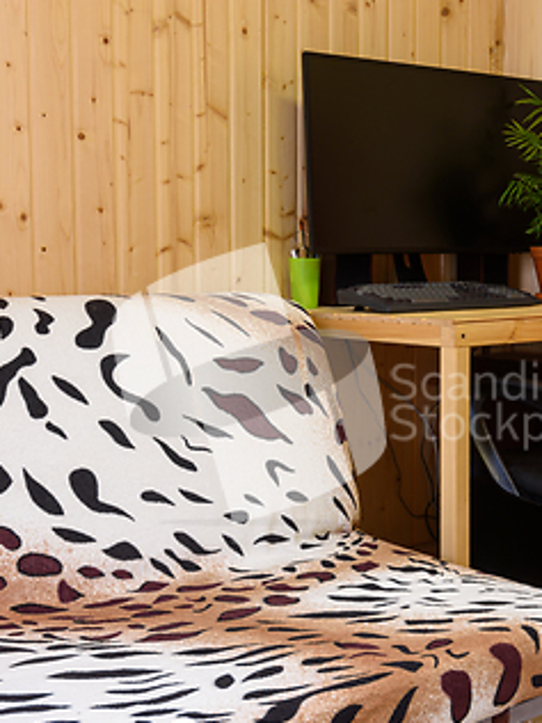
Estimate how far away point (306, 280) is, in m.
2.361
